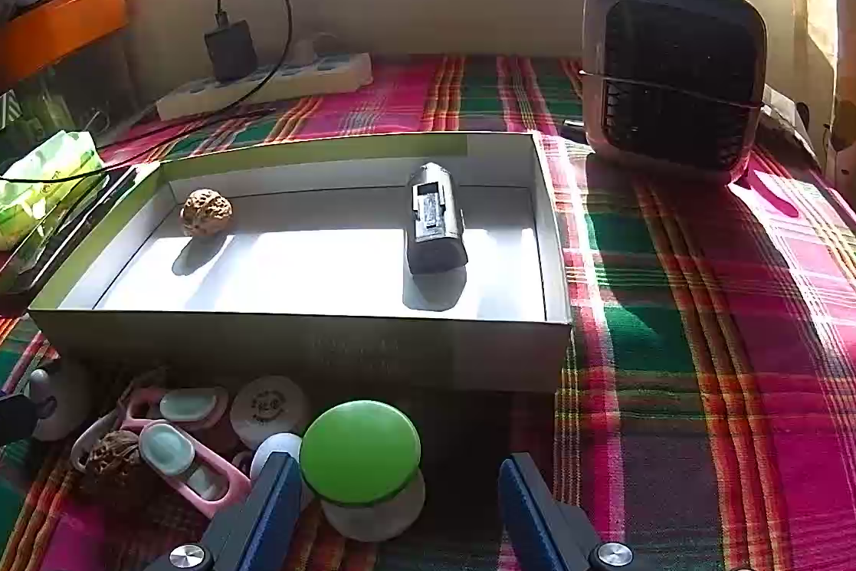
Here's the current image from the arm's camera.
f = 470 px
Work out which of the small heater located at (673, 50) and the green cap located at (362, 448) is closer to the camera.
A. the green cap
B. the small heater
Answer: A. the green cap
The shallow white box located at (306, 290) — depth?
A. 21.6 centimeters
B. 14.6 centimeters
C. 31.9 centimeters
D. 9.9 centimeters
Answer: A. 21.6 centimeters
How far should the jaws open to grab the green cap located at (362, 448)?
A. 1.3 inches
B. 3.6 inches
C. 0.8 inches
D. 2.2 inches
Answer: A. 1.3 inches
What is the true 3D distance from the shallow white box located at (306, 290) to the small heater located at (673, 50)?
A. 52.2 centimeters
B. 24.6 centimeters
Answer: B. 24.6 centimeters
